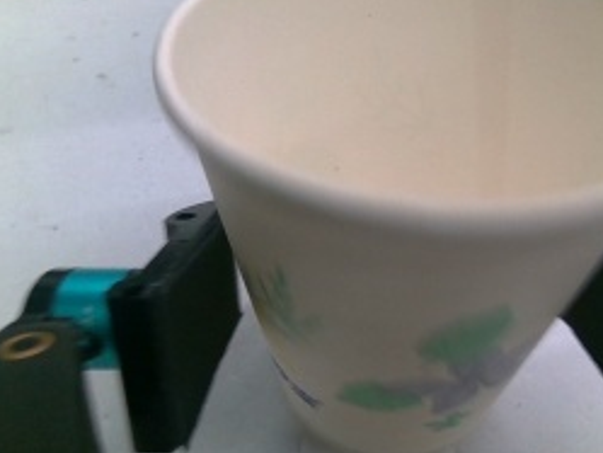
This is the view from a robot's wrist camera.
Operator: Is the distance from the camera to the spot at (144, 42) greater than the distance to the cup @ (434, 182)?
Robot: Yes
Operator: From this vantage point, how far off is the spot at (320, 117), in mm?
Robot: Around 98 mm
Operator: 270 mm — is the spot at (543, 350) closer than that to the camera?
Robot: Yes
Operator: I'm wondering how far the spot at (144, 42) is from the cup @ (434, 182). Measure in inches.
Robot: Around 6.4 in
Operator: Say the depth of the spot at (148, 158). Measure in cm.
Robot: Around 17.7 cm
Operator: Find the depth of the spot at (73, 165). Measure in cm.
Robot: Around 17.5 cm
